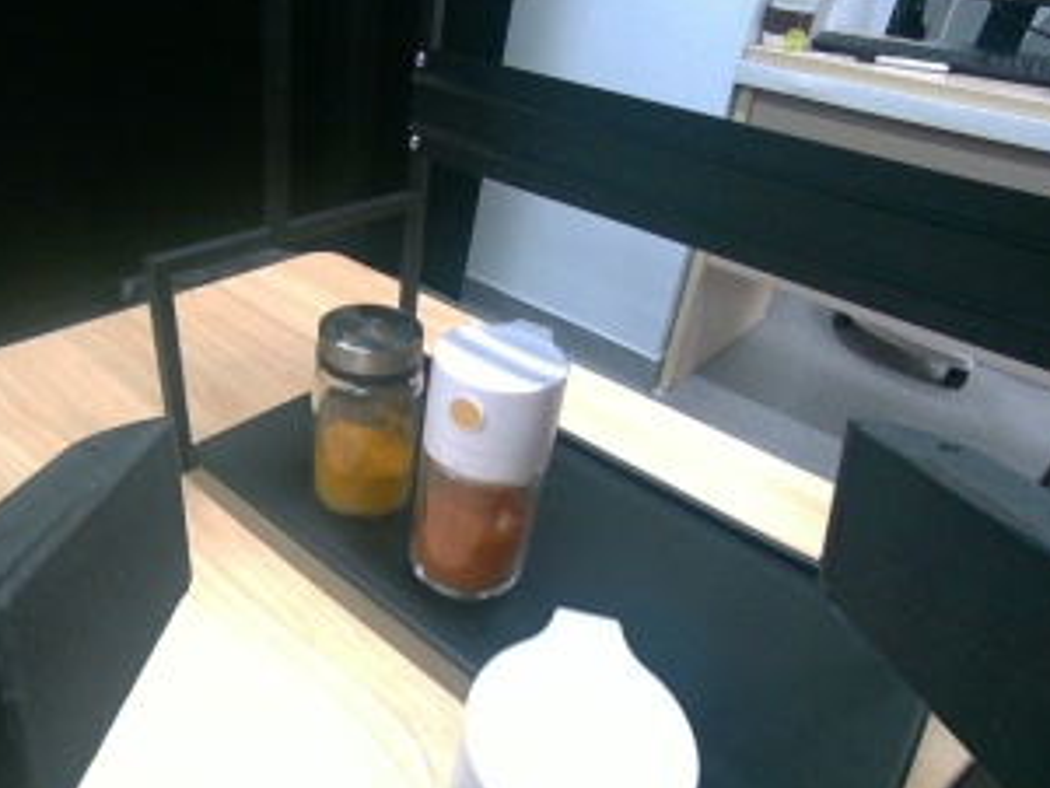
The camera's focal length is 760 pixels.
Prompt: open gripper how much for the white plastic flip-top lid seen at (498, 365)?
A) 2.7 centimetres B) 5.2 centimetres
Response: B) 5.2 centimetres

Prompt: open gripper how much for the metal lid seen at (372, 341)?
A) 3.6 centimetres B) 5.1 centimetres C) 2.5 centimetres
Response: B) 5.1 centimetres

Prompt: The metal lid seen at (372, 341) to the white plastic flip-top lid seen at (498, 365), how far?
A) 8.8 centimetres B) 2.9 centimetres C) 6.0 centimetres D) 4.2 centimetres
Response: A) 8.8 centimetres

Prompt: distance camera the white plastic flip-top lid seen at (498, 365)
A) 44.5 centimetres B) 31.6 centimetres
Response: B) 31.6 centimetres

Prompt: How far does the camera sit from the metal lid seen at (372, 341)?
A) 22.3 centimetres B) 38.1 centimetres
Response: B) 38.1 centimetres

